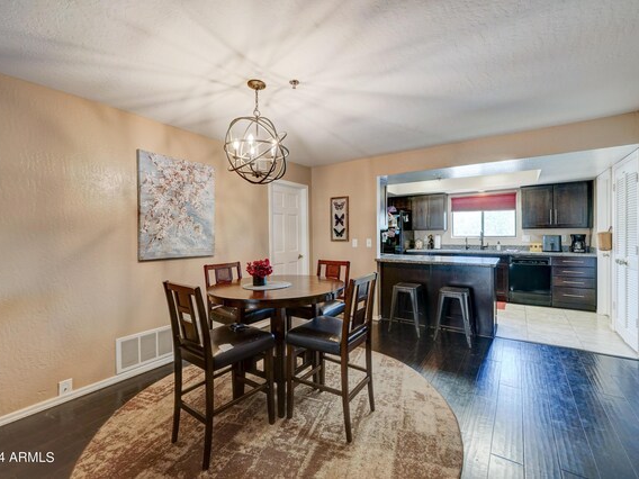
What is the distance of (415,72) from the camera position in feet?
7.00

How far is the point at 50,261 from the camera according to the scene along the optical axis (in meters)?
2.43

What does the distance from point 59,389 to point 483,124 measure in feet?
14.5

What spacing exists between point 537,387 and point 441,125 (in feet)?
8.44

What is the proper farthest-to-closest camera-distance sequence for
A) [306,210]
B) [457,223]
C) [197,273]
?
[457,223], [306,210], [197,273]

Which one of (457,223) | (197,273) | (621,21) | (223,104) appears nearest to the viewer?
(621,21)

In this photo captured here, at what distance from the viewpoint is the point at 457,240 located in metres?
6.57

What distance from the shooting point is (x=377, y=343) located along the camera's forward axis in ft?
11.6

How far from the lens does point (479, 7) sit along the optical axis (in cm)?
151

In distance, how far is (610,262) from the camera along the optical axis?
406 cm

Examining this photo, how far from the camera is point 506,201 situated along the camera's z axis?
602 centimetres

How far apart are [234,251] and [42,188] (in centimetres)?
186

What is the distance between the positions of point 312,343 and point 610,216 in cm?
466

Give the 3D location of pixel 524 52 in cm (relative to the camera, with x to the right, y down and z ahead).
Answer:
(130, -119, 186)

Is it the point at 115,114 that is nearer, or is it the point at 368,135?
the point at 115,114

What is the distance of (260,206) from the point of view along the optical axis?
13.8 feet

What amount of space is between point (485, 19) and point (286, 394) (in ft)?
8.86

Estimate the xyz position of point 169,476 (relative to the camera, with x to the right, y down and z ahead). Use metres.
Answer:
(-0.79, 1.25, 1.65)

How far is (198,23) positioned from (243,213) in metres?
2.46

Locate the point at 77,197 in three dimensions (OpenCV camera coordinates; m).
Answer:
(-1.96, -0.34, 2.57)

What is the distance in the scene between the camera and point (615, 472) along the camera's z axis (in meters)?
1.53

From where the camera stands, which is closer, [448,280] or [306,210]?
[448,280]

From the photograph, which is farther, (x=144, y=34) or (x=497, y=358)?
(x=497, y=358)
